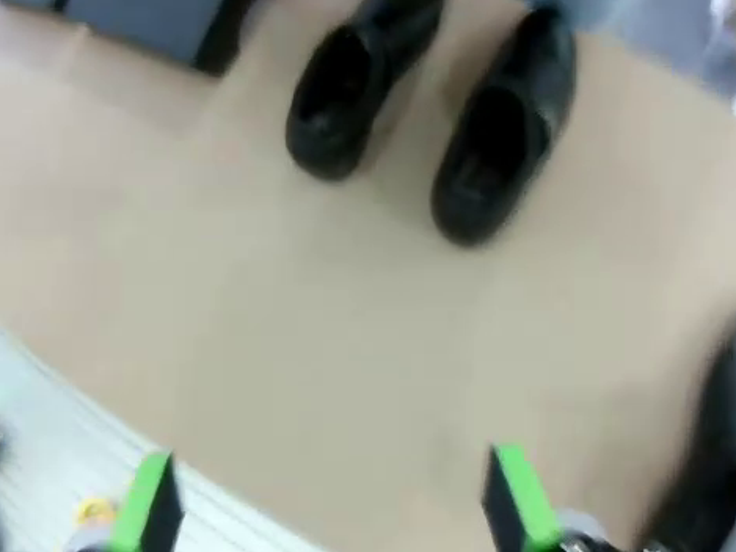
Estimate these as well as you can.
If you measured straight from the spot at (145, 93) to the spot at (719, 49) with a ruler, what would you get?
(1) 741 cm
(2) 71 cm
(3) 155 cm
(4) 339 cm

3

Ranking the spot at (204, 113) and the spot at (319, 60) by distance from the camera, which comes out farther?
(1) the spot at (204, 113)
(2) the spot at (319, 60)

1

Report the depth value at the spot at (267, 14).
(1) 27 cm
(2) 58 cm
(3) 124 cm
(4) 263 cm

2

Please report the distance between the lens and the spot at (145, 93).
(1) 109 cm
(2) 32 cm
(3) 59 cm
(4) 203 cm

3

